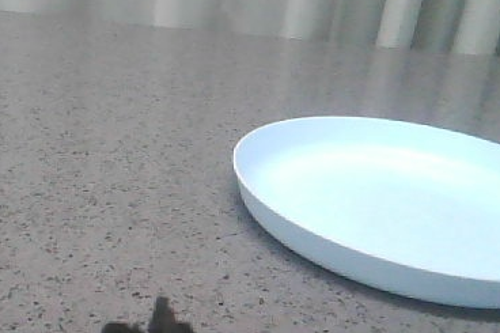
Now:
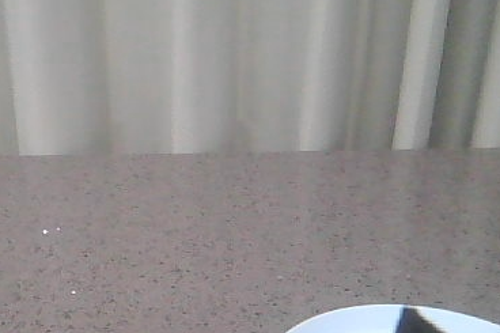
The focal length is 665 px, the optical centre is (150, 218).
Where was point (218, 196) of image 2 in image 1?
[198, 55]
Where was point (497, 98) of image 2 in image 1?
[483, 3]
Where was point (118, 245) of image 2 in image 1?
[93, 74]
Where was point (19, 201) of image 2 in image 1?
out of view
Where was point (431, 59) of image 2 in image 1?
out of view
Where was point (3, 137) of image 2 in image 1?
out of view
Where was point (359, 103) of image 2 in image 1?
out of view
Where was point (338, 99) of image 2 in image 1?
out of view
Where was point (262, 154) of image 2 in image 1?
[245, 35]
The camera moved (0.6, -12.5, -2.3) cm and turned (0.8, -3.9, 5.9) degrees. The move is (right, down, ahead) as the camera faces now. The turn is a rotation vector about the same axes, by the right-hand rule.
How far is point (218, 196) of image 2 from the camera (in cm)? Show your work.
Match in image 1: (198, 55)
Lens distortion: small
Without the rotation = (198, 55) rotated by (-0.8, 3.9, -5.9) degrees = (227, 57)
Parallax in y = 57 - 196 = -139 px
Pixels from centre = 57 - 218 = -161 px
Depth = (focal length × move down - pixels from centre × move ahead) / parallax = (665 × (-12.5) - (-161) × (-2.3)) / (-139) = (-8312.5 - 370.3) / (-139) = -8682.8 / (-139) = 62.5 cm
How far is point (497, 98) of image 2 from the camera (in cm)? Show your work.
Match in image 1: (483, 3)
Lens distortion: small
Without the rotation = (483, 3) rotated by (-0.8, 3.9, -5.9) degrees = (515, -31)
Parallax in y = -31 - 98 = -129 px
Pixels from centre = -31 - 218 = -249 px
Depth = (focal length × move down - pixels from centre × move ahead) / parallax = (665 × (-12.5) - (-249) × (-2.3)) / (-129) = (-8312.5 - 572.7) / (-129) = -8885.2 / (-129) = 68.9 cm
